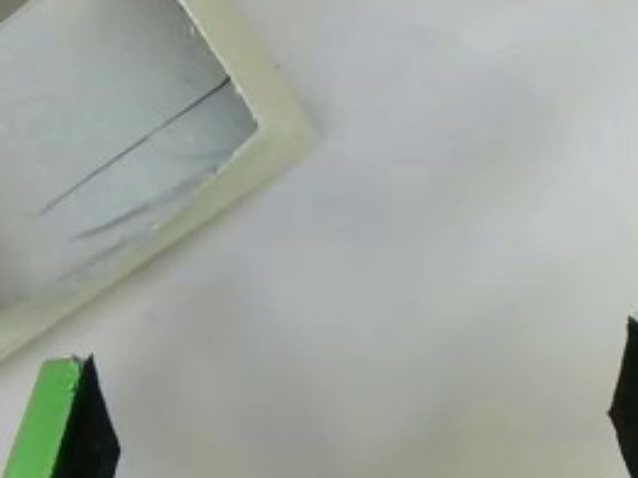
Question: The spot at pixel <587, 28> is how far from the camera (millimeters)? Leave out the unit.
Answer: 230

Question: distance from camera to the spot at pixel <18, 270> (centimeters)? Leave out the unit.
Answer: 25.5

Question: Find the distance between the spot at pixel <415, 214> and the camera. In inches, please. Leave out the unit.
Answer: 9.4

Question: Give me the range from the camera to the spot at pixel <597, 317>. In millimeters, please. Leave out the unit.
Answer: 234

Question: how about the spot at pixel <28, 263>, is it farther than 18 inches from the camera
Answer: No.

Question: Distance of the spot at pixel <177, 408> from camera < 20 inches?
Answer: Yes.

